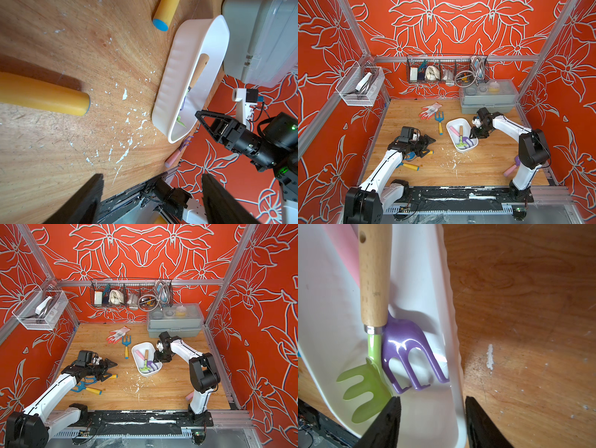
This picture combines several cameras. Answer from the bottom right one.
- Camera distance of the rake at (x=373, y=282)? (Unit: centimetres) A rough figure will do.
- The depth of the rake at (x=373, y=282) is 9 cm.
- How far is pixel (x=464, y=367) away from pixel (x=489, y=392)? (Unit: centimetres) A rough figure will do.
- The actual distance between pixel (x=464, y=367) and pixel (x=489, y=392) is close to 4 cm.
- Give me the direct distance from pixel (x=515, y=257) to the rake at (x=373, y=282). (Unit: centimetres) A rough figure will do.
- distance from pixel (x=515, y=257) to the rake at (x=373, y=282) is roughly 12 cm
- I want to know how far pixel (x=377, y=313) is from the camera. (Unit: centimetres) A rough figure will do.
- Pixel (x=377, y=313) lies at roughly 11 cm from the camera.
